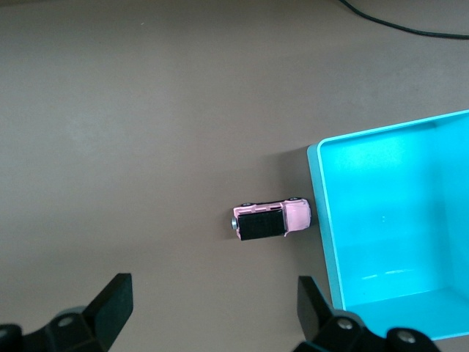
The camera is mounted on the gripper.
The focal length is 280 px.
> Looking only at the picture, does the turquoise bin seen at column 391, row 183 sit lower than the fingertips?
no
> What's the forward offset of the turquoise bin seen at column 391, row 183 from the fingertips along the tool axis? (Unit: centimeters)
32.5 cm
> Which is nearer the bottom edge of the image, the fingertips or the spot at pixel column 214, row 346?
the spot at pixel column 214, row 346
